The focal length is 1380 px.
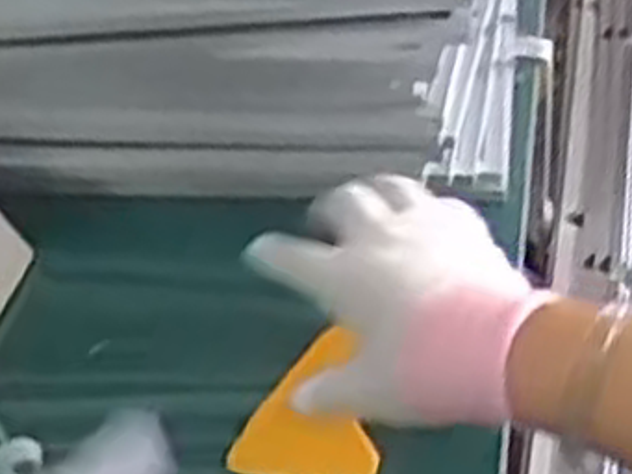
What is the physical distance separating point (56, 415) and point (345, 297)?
332mm

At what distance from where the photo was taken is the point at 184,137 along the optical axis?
2.558 feet

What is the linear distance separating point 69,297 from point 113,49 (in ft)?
0.659

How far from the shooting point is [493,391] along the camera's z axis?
0.591 meters

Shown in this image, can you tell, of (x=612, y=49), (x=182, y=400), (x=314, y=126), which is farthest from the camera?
(x=612, y=49)

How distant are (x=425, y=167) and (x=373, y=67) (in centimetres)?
7.1

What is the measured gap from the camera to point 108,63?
74.6cm

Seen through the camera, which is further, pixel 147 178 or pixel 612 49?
pixel 612 49

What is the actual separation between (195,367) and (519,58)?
289mm

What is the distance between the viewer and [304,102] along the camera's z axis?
745mm

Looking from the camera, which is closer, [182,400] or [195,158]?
[195,158]

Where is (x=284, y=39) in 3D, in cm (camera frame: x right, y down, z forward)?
(-1.6, -10.3, 72.0)

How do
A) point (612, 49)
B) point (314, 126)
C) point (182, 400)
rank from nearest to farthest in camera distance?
1. point (314, 126)
2. point (182, 400)
3. point (612, 49)

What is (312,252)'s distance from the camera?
2.205ft

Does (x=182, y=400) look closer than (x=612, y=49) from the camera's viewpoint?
Yes

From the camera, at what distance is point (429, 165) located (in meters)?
0.763

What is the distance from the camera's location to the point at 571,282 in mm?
968

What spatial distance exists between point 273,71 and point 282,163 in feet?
0.229

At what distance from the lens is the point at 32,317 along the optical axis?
88.3cm

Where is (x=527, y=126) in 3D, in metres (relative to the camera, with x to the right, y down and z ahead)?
(0.138, -0.072, 0.895)

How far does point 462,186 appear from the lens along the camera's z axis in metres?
0.784

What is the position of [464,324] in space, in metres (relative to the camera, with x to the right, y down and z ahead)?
(0.065, 0.038, 0.606)

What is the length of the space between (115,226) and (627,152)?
0.390 meters
